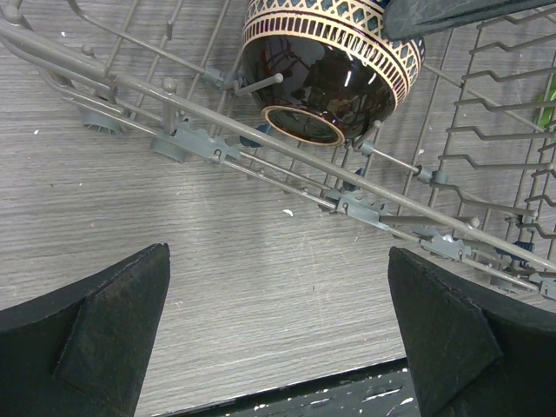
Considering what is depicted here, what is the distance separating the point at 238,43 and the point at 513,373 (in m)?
0.30

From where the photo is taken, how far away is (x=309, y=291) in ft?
1.05

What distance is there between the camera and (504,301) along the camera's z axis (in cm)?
9.0

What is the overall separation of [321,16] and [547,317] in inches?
6.16

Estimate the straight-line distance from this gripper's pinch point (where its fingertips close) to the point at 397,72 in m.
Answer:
0.12

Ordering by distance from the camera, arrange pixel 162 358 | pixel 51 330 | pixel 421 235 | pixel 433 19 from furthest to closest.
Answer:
pixel 162 358 > pixel 421 235 > pixel 433 19 > pixel 51 330

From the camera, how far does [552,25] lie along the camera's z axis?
0.41 m

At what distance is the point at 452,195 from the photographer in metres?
0.36

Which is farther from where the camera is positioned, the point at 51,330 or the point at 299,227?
the point at 299,227

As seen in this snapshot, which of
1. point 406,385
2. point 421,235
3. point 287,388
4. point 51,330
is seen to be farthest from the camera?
point 406,385

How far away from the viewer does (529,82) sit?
39.6 centimetres

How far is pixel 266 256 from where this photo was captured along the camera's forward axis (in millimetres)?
310

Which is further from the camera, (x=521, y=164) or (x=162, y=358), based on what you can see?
(x=521, y=164)

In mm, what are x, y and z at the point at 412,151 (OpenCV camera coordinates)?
(127, -54, 352)

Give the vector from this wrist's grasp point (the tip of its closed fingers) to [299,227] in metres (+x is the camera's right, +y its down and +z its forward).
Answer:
(0.018, -0.003, 0.169)

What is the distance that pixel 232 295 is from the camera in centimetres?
30.2

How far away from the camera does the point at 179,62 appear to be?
283mm

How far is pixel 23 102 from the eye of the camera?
26.1 centimetres

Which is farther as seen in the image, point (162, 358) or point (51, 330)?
point (162, 358)

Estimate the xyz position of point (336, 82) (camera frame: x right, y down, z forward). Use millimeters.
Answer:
(29, -62, 186)

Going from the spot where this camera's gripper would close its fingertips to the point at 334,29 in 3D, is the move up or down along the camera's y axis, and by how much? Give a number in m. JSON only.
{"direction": "up", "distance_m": 0.104}

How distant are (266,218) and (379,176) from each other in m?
0.11

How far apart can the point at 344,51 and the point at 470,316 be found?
140 mm

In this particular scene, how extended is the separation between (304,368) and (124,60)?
285 mm

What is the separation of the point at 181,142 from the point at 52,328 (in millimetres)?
151

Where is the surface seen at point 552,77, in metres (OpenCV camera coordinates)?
(0.299, -0.142, 0.399)

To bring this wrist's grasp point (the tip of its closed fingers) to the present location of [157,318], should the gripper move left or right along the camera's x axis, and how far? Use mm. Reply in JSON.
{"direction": "left", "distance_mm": 44}
